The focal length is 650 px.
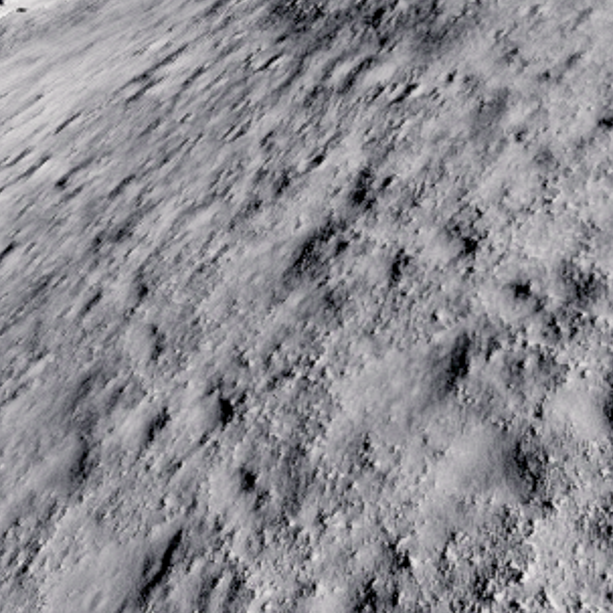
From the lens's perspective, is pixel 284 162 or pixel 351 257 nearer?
pixel 351 257

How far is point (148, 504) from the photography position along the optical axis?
7699 mm

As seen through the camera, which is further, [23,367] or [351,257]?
[23,367]

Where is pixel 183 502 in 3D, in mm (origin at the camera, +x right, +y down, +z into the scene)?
(-1448, 2351, 7490)

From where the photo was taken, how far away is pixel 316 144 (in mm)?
13822

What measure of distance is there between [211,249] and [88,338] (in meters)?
2.64

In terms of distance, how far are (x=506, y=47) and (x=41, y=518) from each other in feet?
39.9

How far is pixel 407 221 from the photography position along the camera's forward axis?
410 inches

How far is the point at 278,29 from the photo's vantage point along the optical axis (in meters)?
20.9

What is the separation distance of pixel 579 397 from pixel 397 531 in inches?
93.6

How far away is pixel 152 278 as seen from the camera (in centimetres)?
1213

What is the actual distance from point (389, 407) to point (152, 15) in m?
29.0

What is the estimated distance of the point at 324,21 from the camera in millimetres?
19742

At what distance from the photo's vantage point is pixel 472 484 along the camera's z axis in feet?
20.2

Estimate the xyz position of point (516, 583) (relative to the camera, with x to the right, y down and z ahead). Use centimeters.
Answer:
(183, 241, 516)

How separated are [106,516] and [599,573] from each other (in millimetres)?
5712

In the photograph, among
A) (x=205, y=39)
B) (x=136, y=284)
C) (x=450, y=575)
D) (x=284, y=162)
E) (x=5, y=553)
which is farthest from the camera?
(x=205, y=39)

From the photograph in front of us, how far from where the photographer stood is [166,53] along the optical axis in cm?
2386

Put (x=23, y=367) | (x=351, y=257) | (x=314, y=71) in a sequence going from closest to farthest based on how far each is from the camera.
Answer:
(x=351, y=257) < (x=23, y=367) < (x=314, y=71)

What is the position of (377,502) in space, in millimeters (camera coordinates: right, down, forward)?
(741, 2053, 6428)

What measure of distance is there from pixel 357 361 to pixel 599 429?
3193 millimetres

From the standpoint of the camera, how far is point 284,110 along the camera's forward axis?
15.8 m

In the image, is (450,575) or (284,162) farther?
(284,162)
